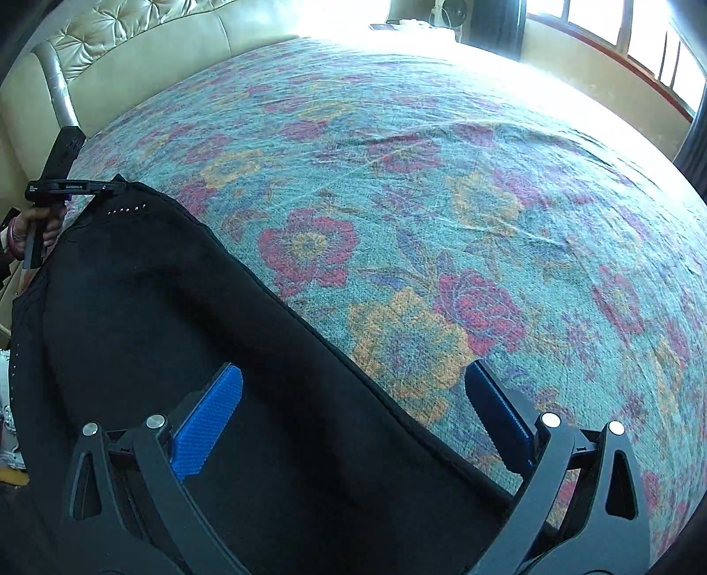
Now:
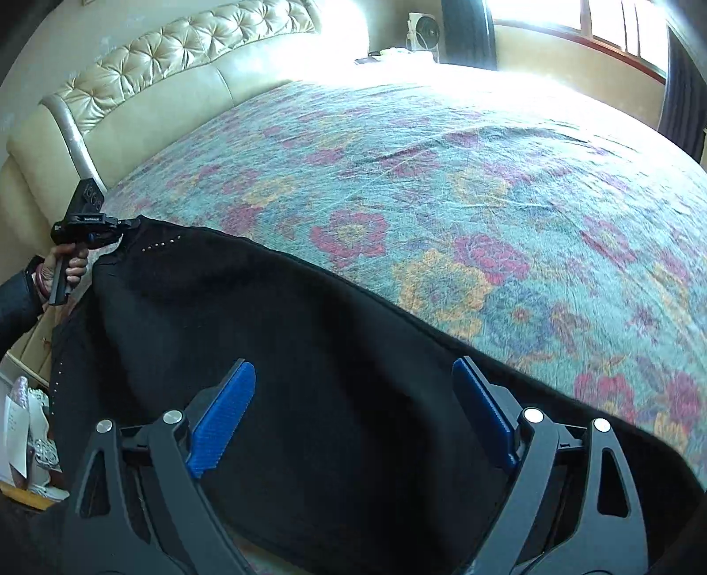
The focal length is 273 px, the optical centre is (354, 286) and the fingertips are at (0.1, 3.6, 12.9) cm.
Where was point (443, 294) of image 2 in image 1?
[408, 358]
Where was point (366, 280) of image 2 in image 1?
[313, 321]
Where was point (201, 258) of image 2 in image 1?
[155, 245]
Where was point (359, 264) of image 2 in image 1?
[308, 296]
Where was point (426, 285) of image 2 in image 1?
[389, 342]
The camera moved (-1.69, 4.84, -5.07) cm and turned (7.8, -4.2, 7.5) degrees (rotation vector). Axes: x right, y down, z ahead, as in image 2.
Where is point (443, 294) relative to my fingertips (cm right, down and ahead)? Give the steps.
Same point in image 1: (408, 358)
Lens distortion: small
Without the rotation = (408, 358) rotated by (-7.8, 4.2, -7.5) degrees = (444, 392)
Parallax in y = 392 - 294 = 98 px
Pixels from centre = 392 - 286 = 106 px
Depth = (focal length * move down - pixels from centre * move ahead) / parallax = (273 * 4.84 - 106 * (-5.07)) / 98 = (1321.32 - (-537.42)) / 98 = 1858.74 / 98 = 19.0 cm
Right of the camera: about 6.4 cm
Down from the camera: about 0.5 cm
Offset = (right, down, depth) - fingertips = (6.4, 0.5, 19.0) - (0.1, 3.6, 12.9) = (6.3, -3.1, 6.1) cm
Would the fingertips close on that exact spot? no
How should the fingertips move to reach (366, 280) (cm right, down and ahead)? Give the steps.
Same point in image 1: (313, 321)
Lens distortion: small
Without the rotation = (313, 321) rotated by (-7.8, 4.2, -7.5) degrees = (340, 363)
Parallax in y = 363 - 280 = 83 px
Pixels from centre = 363 - 286 = 77 px
Depth = (focal length * move down - pixels from centre * move ahead) / parallax = (273 * 4.84 - 77 * (-5.07)) / 83 = (1321.32 - (-390.39)) / 83 = 1711.71 / 83 = 20.6 cm
Right of the camera = (x - centre x) * depth / focal length = (366 - 354) * 20.6 / 273 = 0.9 cm
Down from the camera = (y - centre y) * depth / focal length = (280 - 286) * 20.6 / 273 = -0.5 cm
Offset = (right, down, depth) - fingertips = (0.9, -0.5, 20.6) - (0.1, 3.6, 12.9) = (0.8, -4.1, 7.7) cm
Would the fingertips close on that exact spot? no
